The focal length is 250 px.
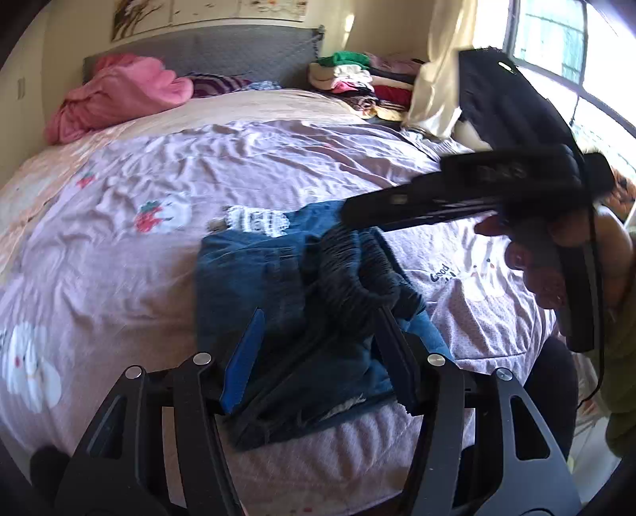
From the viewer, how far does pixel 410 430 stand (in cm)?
15.1

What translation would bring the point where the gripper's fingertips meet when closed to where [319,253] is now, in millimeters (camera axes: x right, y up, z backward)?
(2, 35, -43)

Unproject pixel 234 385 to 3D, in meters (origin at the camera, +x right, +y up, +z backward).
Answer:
(-0.029, -0.047, -0.074)

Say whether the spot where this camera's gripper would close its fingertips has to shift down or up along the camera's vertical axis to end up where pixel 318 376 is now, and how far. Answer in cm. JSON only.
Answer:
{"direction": "down", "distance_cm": 3.3}

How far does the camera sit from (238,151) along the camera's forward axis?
0.45 m

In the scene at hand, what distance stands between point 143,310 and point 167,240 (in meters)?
0.10

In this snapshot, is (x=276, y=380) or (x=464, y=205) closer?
(x=464, y=205)

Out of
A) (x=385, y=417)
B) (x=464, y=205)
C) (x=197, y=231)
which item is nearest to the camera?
(x=464, y=205)

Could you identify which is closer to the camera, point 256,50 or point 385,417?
point 385,417

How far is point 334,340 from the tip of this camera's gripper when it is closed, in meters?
0.02

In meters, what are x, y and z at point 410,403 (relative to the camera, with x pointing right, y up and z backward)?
(0.030, -0.048, -0.063)

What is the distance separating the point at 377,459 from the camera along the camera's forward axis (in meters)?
0.14

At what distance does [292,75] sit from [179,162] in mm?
1815

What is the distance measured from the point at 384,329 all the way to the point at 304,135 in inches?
24.26

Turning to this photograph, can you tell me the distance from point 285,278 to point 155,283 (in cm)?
14.2

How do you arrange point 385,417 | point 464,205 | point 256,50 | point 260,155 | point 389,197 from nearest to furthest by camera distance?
1. point 464,205
2. point 389,197
3. point 385,417
4. point 260,155
5. point 256,50

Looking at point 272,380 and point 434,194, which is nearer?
point 434,194

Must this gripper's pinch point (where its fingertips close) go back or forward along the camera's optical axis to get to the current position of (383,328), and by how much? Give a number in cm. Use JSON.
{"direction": "back", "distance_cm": 3.4}

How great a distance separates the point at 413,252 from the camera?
0.924 feet

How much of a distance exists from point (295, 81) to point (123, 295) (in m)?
2.12

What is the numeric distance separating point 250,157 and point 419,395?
45.6 cm

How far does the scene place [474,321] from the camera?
0.21m

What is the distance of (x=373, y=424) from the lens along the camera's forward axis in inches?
6.01

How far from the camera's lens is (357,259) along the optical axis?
0.498 feet

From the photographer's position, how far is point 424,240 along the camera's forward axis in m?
0.30

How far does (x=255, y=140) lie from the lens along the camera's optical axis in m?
0.52

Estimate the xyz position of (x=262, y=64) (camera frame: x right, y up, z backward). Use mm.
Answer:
(-438, 1524, -1512)
